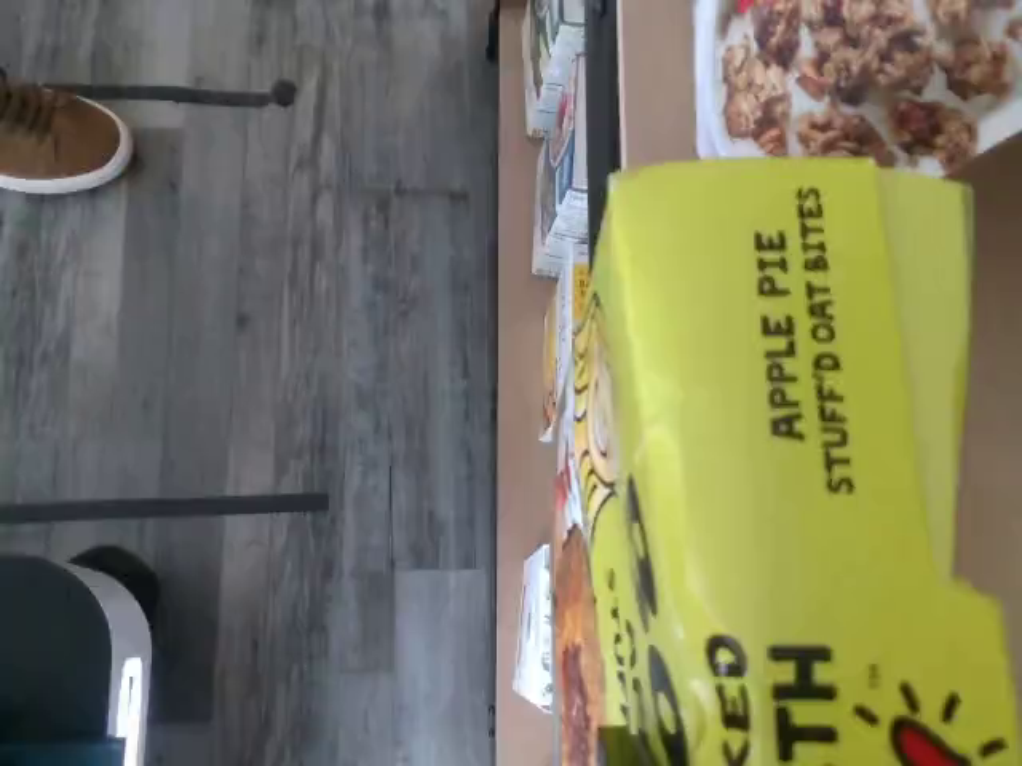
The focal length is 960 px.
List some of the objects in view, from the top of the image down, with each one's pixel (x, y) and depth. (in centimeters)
granola package: [553, 31]; 87.3 cm
granola package: [928, 86]; 22.8 cm
brown shoe: [51, 142]; 102.5 cm
granola package: [561, 208]; 85.0 cm

